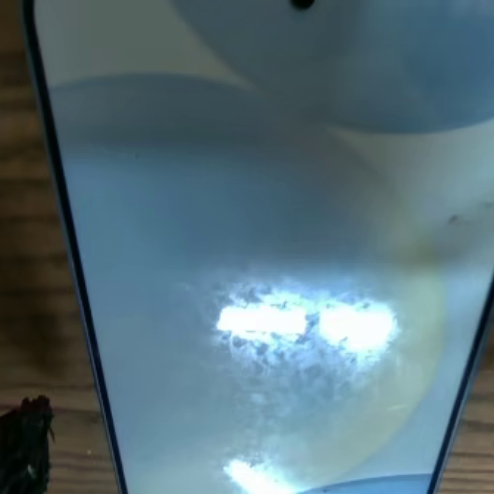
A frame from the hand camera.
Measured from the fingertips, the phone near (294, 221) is 0.044 metres away.
